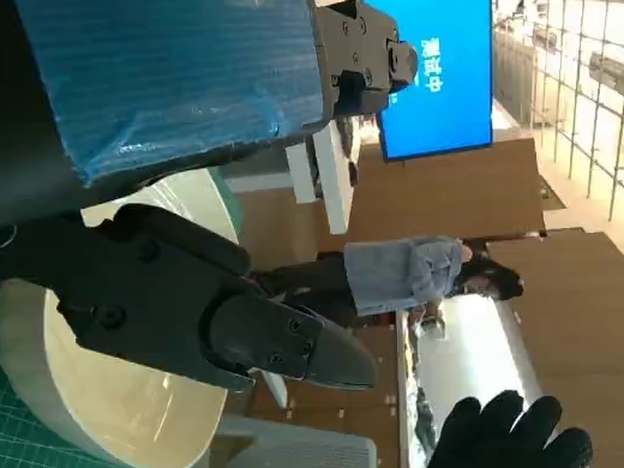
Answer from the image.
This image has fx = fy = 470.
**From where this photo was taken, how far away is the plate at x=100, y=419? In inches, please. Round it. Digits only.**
13

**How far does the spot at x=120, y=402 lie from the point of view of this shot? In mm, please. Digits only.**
343

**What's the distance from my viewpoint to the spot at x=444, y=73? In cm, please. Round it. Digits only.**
134

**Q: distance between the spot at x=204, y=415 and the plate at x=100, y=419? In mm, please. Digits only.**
97

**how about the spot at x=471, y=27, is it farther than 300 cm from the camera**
no

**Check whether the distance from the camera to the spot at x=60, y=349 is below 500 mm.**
yes

